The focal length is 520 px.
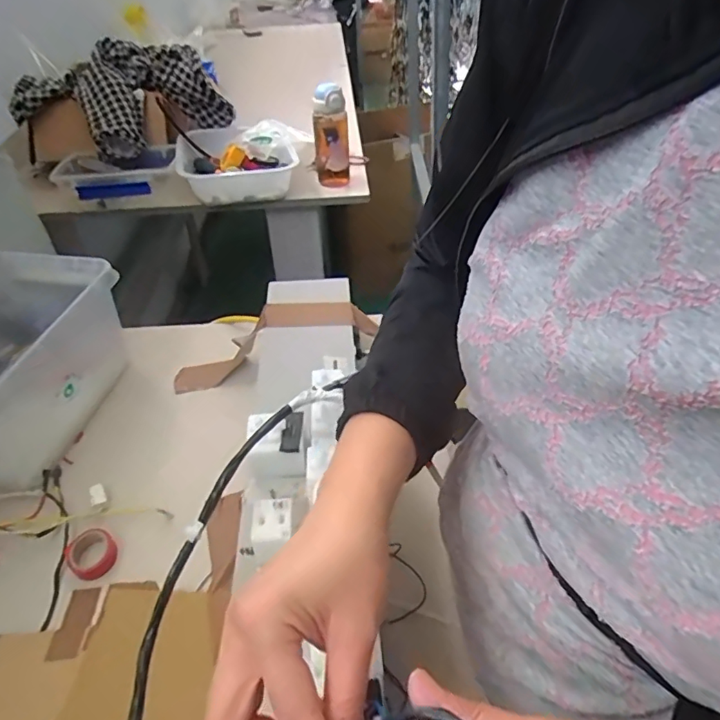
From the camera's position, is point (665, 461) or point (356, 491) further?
point (356, 491)

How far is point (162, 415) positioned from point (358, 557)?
0.457 meters

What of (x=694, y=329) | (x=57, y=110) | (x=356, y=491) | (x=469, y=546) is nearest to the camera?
(x=694, y=329)

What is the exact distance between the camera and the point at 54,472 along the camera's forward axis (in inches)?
22.58

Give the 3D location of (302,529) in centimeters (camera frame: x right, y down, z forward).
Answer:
(-3.1, 9.1, 27.6)

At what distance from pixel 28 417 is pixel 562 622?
52.6 cm

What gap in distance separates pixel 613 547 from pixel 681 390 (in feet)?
0.242

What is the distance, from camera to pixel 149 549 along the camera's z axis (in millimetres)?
510

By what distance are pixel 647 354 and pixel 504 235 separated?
92 millimetres

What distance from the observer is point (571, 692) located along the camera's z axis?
29.2cm

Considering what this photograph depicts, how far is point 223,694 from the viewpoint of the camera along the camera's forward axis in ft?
0.758

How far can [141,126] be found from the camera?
1171mm

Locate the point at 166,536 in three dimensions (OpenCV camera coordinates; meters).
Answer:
(-0.195, 0.178, 0.522)

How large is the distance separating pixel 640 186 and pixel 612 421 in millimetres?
90

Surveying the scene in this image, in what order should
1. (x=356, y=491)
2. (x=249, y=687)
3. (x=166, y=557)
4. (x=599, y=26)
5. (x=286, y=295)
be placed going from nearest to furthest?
(x=599, y=26) < (x=249, y=687) < (x=356, y=491) < (x=166, y=557) < (x=286, y=295)

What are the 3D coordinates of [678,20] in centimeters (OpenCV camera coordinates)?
(10.8, -11.5, 17.4)

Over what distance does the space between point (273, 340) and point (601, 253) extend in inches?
18.63

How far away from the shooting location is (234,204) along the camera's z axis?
1.125m

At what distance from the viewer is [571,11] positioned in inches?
8.15

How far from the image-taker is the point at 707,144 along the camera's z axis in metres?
0.174

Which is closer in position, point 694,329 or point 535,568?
point 694,329

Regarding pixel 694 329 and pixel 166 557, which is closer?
pixel 694 329

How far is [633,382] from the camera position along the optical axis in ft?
0.624
